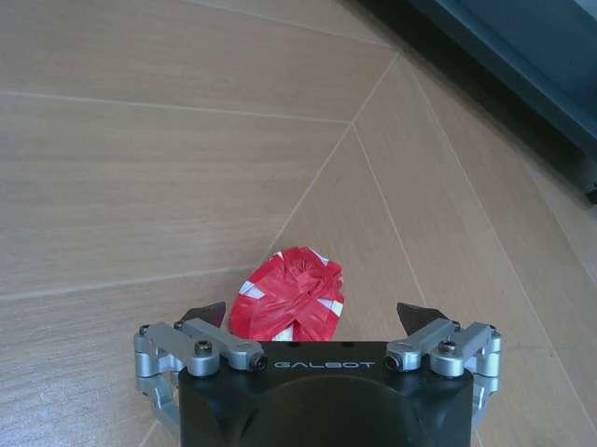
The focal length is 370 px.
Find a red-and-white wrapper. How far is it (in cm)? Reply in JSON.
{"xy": [290, 296], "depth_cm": 22.4}
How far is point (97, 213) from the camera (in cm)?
23.5
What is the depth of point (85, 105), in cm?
26.3
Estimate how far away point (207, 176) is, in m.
0.281
